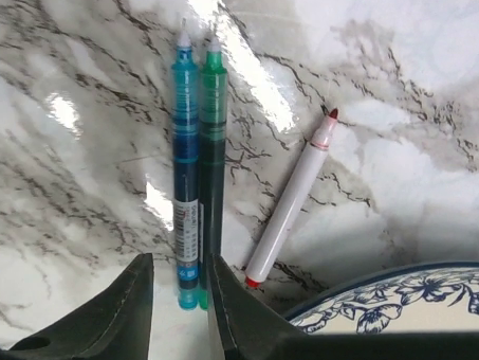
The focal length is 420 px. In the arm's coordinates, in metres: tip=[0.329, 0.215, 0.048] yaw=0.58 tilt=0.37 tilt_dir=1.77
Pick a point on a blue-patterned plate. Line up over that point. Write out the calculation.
Blue-patterned plate: at (441, 297)
Where the gripper would land: (172, 228)
Gap right in the picture: about 0.137 m
Gap up in the picture: about -0.056 m
Picture right, in the arm's axes = (cos(yaw), sin(yaw)) = (cos(0.58), sin(0.58)) = (0.836, 0.548)
Picture up, in the arm's axes = (-sin(yaw), cos(yaw)) = (-0.548, 0.836)
Move = gap right * picture right + gap up * picture up = 0.137 * (0.836, 0.548) + (-0.056) * (-0.548, 0.836) = (0.145, 0.028) m
Goal = tip + move = (0.329, 0.215) + (0.145, 0.028) = (0.474, 0.243) m
Distance to move = sqrt(0.145^2 + 0.028^2) = 0.148 m
Lined up to begin with (within 0.02 m)? 0.148 >= 0.02, so no
